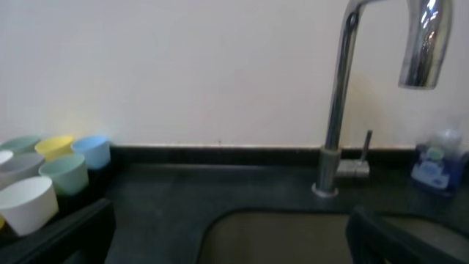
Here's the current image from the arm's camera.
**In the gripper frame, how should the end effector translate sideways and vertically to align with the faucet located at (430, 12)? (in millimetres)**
right by 183 millimetres; up by 69 millimetres

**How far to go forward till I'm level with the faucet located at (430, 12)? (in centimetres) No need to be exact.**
18 centimetres

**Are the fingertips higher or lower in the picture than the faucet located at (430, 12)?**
lower

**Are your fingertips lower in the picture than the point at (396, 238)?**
no

